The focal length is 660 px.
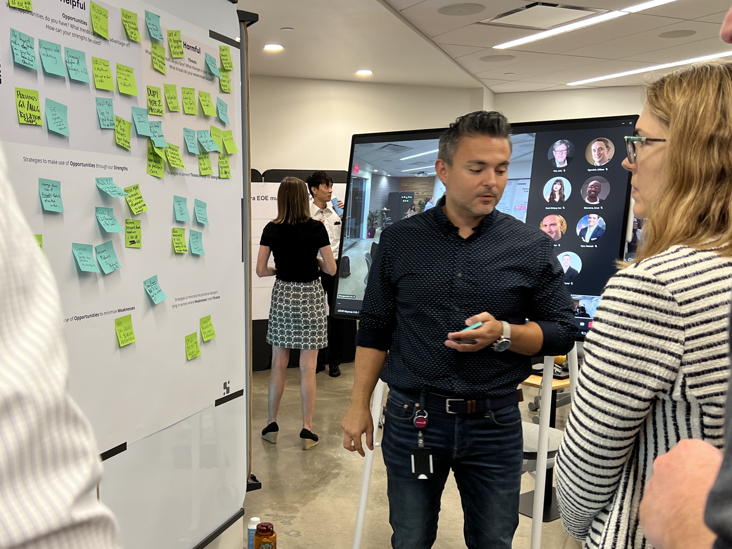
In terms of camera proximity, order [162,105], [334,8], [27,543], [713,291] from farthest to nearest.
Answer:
[334,8] > [162,105] > [713,291] > [27,543]

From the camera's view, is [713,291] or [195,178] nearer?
[713,291]

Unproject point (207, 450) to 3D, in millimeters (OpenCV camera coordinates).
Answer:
(-586, 653, 2348)

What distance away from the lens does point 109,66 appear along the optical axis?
1.85m

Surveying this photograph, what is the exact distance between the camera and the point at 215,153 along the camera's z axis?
2.38 meters

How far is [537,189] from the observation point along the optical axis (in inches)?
114

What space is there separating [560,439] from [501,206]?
3.83 ft

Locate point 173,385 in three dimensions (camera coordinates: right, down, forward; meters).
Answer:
(-0.65, 0.37, 2.14)

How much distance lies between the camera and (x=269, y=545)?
2.69 m

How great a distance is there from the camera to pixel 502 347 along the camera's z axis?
1897 millimetres

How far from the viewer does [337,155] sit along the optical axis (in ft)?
27.6

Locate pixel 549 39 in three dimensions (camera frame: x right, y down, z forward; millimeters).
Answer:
(1835, -2361, 7038)

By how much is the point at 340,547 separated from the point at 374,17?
4493 mm

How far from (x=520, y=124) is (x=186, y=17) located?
1.48m

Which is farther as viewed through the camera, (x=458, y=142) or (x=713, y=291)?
(x=458, y=142)

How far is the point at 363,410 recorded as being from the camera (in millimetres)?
2081

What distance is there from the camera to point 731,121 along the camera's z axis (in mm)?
1142

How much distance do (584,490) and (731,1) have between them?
6.64 metres

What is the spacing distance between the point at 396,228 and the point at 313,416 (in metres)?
3.02

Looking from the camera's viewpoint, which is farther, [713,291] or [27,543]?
[713,291]

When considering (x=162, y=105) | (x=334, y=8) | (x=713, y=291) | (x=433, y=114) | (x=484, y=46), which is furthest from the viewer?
(x=433, y=114)

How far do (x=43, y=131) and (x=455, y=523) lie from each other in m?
2.67

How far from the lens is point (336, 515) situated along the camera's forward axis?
334 cm
